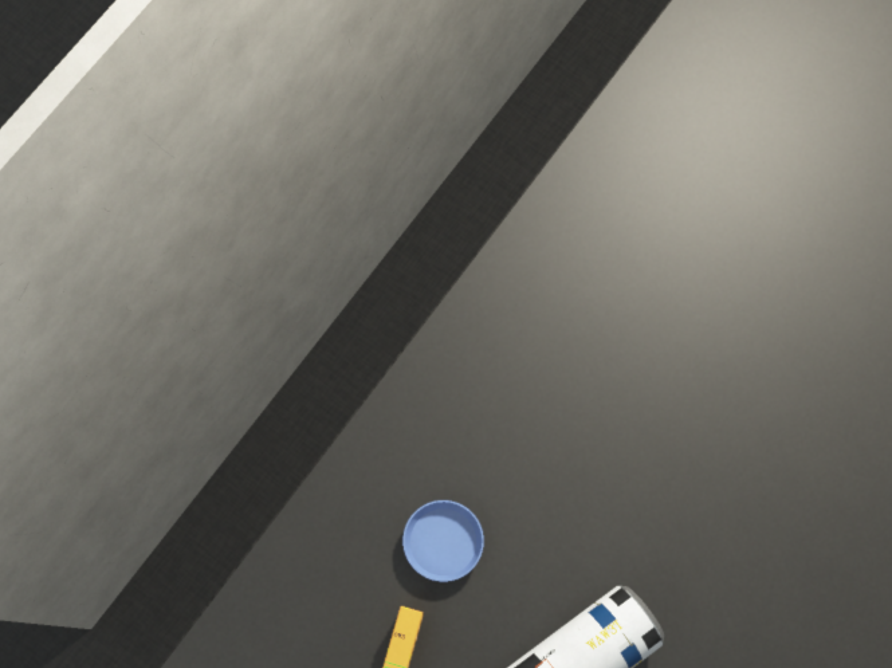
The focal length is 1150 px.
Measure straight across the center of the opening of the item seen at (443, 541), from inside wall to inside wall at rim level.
59 millimetres
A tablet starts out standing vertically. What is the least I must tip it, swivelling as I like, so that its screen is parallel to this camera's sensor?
74 degrees
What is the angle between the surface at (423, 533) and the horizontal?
0 degrees
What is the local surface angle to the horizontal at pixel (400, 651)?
0 degrees
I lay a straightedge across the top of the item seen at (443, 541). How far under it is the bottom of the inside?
11 millimetres
